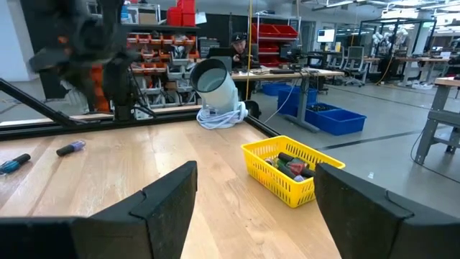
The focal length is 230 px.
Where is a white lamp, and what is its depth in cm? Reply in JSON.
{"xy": [223, 112], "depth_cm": 69.9}
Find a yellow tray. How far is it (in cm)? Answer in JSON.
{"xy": [296, 193], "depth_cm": 34.2}
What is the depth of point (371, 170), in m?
2.055
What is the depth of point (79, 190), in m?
0.395
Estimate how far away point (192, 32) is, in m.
2.161
